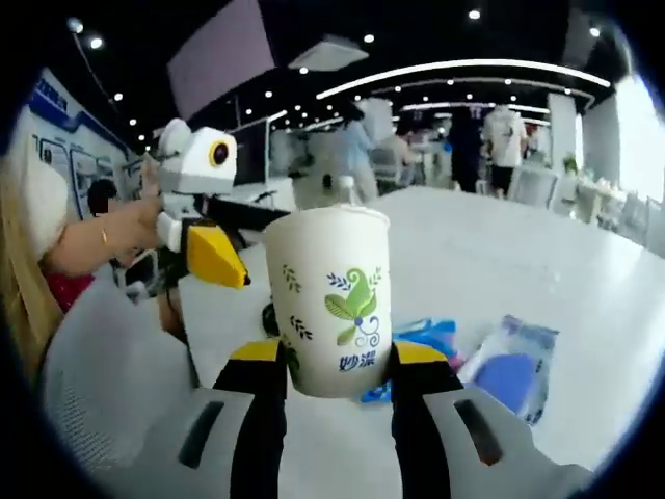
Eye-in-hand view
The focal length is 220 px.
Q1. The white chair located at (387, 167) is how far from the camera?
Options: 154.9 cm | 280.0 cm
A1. 280.0 cm

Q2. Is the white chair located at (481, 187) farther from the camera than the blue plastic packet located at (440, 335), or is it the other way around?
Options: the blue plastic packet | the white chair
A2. the white chair

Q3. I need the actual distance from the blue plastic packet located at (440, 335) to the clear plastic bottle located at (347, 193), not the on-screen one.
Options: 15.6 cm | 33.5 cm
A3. 33.5 cm

